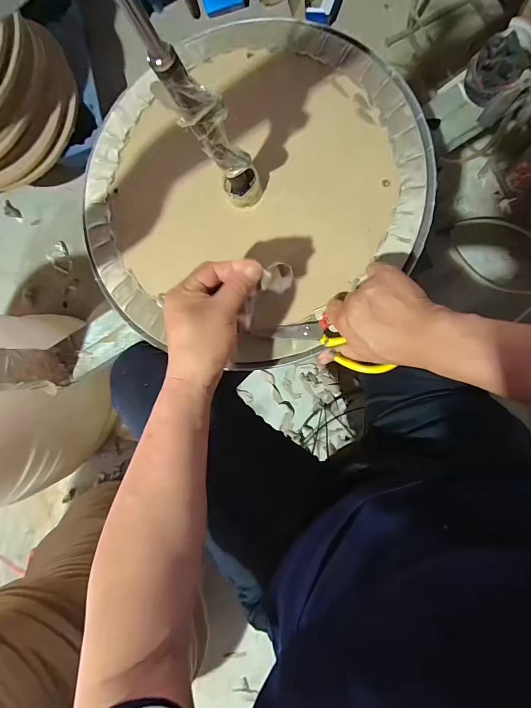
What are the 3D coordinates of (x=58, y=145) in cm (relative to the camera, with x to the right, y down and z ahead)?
(-61.8, -62.9, 103.8)

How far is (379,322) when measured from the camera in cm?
34.6

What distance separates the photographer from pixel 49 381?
0.673m

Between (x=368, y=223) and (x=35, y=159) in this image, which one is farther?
(x=35, y=159)

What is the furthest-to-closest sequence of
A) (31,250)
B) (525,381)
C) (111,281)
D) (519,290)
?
1. (31,250)
2. (519,290)
3. (111,281)
4. (525,381)

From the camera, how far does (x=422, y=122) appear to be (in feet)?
1.386

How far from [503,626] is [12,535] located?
148.6 centimetres

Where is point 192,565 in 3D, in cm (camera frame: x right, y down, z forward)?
(-6.1, 17.9, 31.3)

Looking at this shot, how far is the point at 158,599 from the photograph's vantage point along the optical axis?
28.6 cm

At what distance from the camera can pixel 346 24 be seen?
0.956m

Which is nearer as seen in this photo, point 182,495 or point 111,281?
point 182,495

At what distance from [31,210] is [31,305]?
335 mm

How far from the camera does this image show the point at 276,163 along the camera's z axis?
1.512ft

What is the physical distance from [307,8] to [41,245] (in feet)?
3.701

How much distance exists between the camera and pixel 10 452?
0.726 m

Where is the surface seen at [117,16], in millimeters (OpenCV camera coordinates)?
(-476, -1099, 1087)

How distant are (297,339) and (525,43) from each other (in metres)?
0.555

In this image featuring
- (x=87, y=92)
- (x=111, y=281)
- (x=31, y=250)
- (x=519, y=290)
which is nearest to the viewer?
(x=111, y=281)

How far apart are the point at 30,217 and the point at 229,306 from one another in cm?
123.6

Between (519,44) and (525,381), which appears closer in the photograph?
(525,381)

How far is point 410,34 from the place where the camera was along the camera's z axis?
3.030 feet

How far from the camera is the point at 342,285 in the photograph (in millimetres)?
437

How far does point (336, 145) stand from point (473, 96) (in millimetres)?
279
